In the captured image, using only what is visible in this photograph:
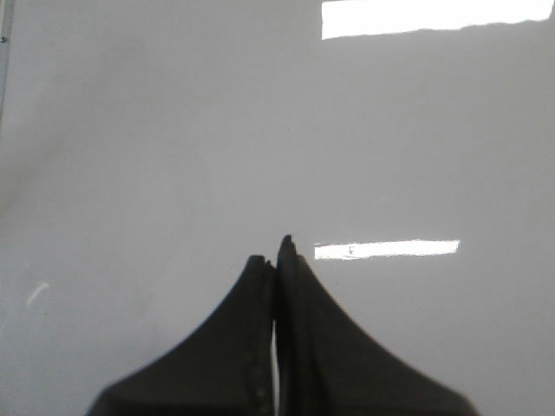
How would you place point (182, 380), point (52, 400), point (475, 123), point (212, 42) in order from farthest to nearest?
point (212, 42) > point (475, 123) > point (52, 400) > point (182, 380)

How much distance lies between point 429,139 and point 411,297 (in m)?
0.145

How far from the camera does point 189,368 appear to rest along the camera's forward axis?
0.064m

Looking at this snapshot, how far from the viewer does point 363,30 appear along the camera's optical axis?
0.422m

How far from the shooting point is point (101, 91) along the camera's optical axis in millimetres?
413

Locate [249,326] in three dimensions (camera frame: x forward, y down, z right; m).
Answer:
(0.082, 0.027, -0.006)

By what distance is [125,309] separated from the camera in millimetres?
365

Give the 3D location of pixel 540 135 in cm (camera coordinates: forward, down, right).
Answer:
(39.2, -4.9, 24.0)

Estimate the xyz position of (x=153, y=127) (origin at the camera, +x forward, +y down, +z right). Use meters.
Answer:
(0.404, -0.058, -0.119)

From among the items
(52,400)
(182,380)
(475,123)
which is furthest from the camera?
(475,123)

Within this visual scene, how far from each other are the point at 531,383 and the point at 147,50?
0.450m

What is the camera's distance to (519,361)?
0.348 meters

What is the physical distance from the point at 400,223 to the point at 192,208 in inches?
7.34

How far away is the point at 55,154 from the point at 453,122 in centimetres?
37.1

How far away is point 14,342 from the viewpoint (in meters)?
0.360

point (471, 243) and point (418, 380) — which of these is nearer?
point (418, 380)

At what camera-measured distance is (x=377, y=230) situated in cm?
37.6

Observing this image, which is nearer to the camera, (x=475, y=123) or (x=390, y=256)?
(x=390, y=256)

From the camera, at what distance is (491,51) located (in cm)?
41.3

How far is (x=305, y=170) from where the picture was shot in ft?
1.282

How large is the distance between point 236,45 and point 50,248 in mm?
255

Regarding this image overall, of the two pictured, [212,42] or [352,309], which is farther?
[212,42]

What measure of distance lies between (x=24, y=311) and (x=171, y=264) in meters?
0.129
